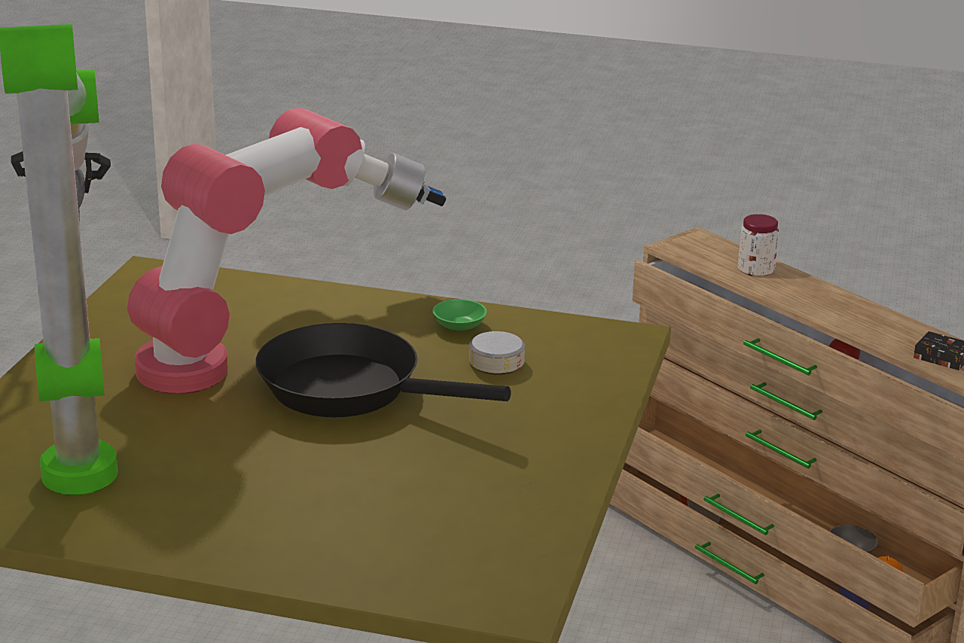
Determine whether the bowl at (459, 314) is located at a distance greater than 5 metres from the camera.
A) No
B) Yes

A

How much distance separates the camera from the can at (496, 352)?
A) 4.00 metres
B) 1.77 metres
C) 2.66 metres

C

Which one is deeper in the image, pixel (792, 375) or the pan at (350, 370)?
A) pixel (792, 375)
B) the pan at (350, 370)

A

